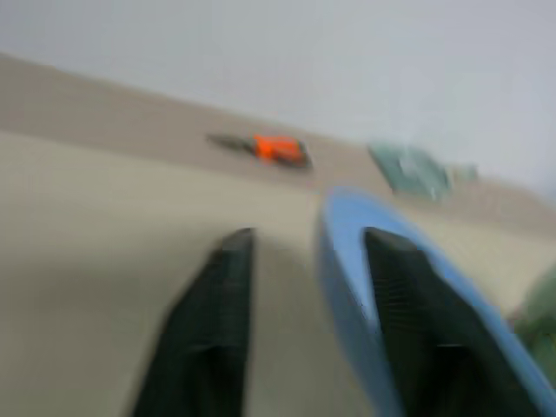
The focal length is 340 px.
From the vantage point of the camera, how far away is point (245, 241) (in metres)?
0.086

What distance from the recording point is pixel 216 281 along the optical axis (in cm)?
7.1

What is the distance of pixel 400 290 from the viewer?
7.3cm

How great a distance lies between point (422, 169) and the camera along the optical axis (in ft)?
2.061

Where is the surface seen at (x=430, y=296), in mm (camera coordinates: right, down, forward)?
(30, 17, 67)

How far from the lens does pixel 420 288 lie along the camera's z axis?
68 millimetres

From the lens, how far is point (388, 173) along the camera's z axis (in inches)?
23.67

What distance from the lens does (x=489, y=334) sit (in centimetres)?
6.6

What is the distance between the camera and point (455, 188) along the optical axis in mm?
672

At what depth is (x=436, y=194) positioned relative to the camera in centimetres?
61.4
